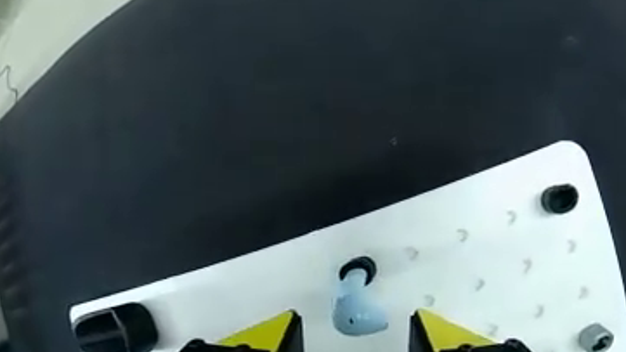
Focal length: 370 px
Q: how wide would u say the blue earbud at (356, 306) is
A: 0.6 inches
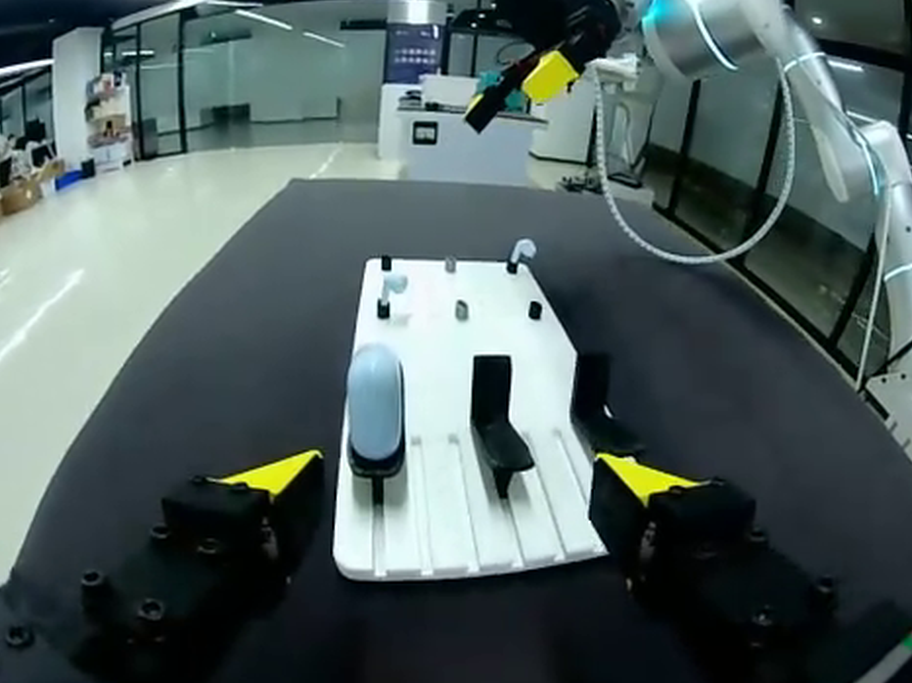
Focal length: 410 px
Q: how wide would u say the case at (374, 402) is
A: 0.9 inches
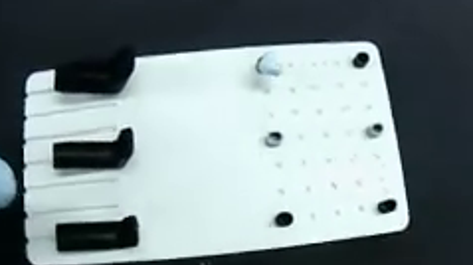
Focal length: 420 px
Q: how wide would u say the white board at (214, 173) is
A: 6.3 inches
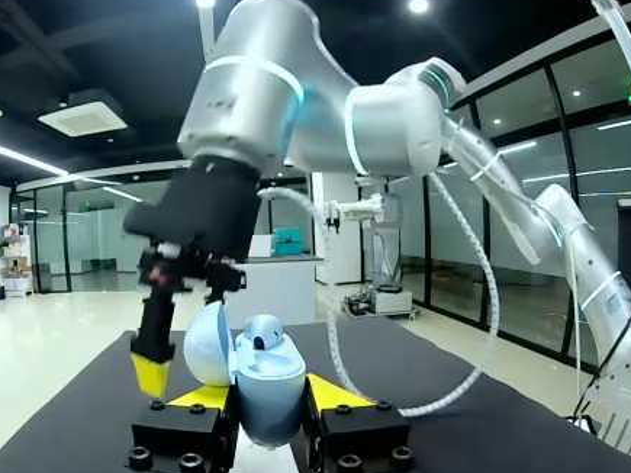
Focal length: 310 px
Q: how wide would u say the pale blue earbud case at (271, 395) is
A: 1.0 inches
